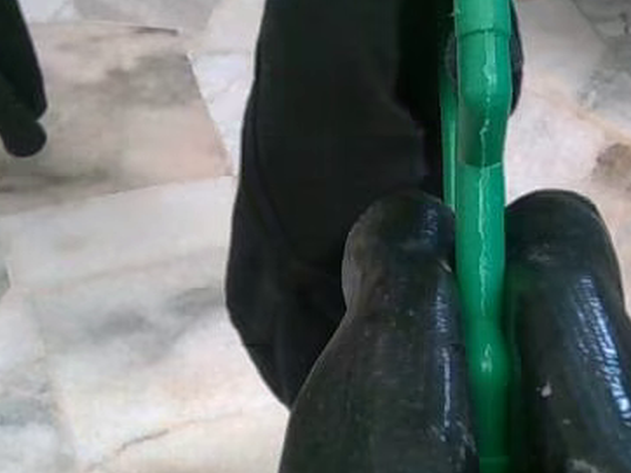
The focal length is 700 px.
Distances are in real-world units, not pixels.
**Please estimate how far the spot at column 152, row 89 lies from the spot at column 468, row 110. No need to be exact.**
Somewhere around 1018 millimetres.

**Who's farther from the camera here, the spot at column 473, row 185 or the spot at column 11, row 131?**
The spot at column 11, row 131 is further away.

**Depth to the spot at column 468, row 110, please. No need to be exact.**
The camera is 72 millimetres from the spot at column 468, row 110.

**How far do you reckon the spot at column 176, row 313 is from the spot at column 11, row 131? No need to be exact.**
I'd say 286 millimetres.

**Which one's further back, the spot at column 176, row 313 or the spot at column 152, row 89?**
The spot at column 152, row 89 is farther.

